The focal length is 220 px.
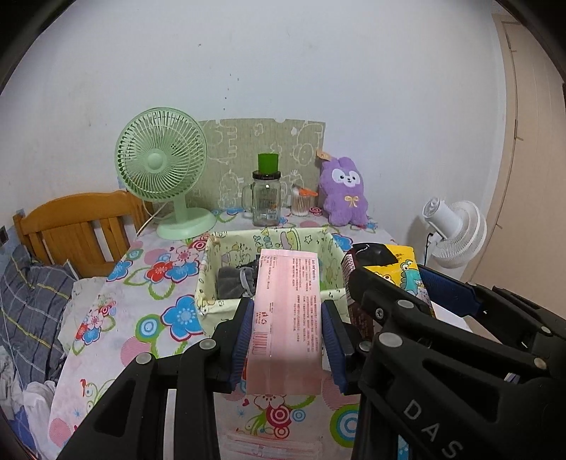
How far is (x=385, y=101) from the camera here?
55.3 centimetres

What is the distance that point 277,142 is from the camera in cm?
59.6

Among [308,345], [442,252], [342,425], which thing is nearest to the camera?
[308,345]

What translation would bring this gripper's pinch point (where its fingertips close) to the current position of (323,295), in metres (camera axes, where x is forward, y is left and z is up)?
(0.099, -0.042, -0.018)

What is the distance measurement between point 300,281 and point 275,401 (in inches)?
6.97

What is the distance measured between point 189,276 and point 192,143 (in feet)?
0.876

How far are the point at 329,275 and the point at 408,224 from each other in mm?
694

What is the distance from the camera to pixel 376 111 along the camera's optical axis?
0.572 metres

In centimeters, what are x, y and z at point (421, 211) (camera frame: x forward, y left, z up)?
(80.6, -59.1, 15.8)

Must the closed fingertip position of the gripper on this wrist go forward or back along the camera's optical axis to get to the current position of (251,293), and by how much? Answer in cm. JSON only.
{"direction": "forward", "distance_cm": 15.8}

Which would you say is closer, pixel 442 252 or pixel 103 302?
pixel 103 302

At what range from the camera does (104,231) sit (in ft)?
1.946

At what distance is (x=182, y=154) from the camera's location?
0.374 meters

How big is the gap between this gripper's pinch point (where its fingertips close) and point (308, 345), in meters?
0.032

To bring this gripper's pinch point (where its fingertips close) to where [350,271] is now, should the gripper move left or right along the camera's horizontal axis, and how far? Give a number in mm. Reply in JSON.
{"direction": "right", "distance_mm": 39}

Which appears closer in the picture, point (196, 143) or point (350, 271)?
point (350, 271)

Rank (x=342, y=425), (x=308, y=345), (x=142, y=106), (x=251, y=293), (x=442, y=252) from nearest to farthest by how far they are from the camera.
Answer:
(x=308, y=345)
(x=342, y=425)
(x=251, y=293)
(x=142, y=106)
(x=442, y=252)

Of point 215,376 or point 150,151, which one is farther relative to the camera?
point 150,151

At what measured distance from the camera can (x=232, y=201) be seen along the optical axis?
26.40 inches

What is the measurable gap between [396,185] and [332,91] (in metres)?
0.422

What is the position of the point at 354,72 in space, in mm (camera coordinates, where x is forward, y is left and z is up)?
(493, -219, 552)

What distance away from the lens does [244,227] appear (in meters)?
0.568

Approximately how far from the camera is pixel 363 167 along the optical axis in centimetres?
67.5

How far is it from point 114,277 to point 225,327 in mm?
435

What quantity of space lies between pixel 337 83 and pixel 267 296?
2.229 feet

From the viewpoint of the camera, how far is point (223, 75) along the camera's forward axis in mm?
457

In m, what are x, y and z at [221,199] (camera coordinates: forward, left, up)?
(0.660, 0.201, 0.153)
